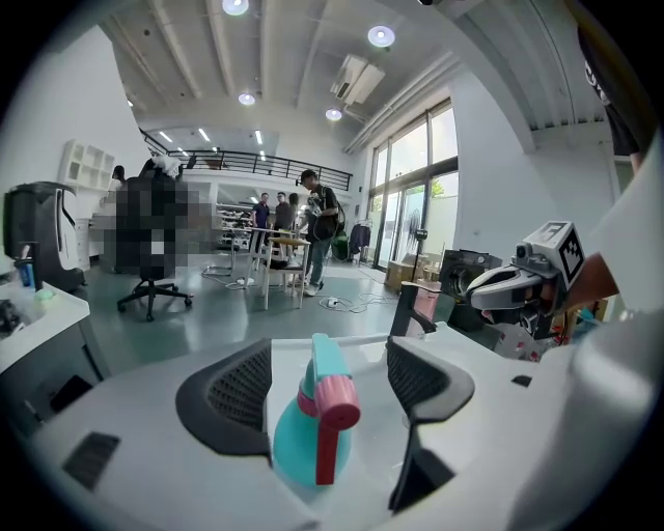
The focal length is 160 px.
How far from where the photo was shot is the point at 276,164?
526.4cm

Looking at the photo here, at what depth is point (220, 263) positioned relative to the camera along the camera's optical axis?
281.8 cm

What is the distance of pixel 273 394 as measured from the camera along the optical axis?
0.693 feet

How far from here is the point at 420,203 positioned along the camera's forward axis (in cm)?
343.9

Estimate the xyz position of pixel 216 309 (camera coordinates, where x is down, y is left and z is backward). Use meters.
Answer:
(0.424, 1.048, -1.227)

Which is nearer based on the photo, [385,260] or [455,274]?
[455,274]

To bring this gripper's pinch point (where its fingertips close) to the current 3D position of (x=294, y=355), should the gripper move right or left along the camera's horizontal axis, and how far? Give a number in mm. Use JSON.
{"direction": "left", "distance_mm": 89}

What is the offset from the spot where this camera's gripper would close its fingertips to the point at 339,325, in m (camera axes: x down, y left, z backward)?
(0.519, -0.074, -1.288)

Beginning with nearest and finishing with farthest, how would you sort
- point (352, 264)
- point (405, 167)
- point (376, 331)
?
1. point (376, 331)
2. point (405, 167)
3. point (352, 264)

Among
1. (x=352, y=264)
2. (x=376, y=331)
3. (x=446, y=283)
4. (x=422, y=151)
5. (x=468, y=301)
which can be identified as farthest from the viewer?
(x=352, y=264)

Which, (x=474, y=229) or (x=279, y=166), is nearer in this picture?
(x=474, y=229)

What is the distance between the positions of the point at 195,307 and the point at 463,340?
6.111ft

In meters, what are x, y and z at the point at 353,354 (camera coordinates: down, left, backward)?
(0.215, -0.053, -0.340)

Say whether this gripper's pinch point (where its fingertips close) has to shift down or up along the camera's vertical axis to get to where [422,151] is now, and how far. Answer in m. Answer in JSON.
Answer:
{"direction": "up", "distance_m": 2.945}

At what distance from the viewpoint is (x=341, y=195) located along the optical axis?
614.7cm

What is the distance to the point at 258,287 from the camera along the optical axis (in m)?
1.958

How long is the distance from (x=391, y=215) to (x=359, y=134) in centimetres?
333.0

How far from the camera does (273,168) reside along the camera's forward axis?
17.261ft

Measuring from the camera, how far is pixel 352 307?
1.849 m

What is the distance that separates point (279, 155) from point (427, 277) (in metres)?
6.733

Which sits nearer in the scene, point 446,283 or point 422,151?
point 446,283

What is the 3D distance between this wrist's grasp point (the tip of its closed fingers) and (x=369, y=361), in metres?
0.290

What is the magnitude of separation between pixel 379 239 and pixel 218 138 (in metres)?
8.385

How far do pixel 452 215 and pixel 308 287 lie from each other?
310.6cm

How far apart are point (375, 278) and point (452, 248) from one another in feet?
5.897

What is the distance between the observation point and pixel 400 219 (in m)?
4.102

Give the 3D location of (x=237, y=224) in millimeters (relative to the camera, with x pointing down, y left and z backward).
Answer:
(-1467, 3531, -5339)
